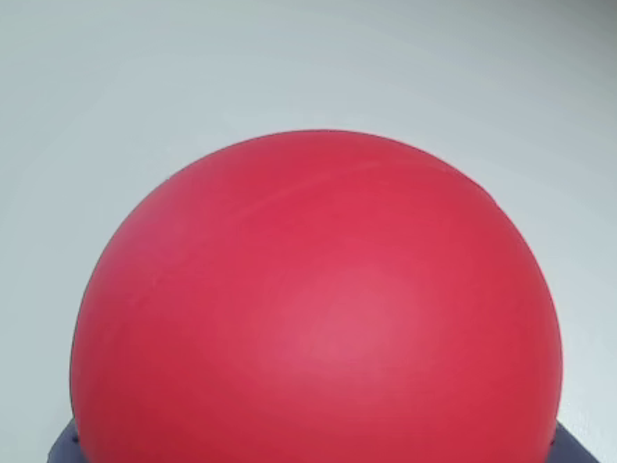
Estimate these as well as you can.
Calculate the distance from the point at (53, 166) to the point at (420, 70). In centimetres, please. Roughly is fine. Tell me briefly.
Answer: They're about 12 centimeters apart.
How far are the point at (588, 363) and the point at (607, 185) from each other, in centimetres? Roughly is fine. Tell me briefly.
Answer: That's roughly 5 centimeters.
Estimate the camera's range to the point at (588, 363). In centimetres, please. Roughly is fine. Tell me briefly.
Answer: Estimated at 17 centimeters.
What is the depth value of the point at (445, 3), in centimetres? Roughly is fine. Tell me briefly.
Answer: Maybe 24 centimeters.
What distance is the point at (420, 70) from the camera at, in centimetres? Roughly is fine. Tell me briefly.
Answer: The camera is 22 centimeters from the point at (420, 70).
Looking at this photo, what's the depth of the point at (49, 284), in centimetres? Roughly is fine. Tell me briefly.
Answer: About 20 centimeters.
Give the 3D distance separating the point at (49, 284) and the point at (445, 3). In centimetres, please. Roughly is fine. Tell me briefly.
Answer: Around 15 centimeters.
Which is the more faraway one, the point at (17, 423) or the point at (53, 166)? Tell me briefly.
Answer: It would be the point at (53, 166).
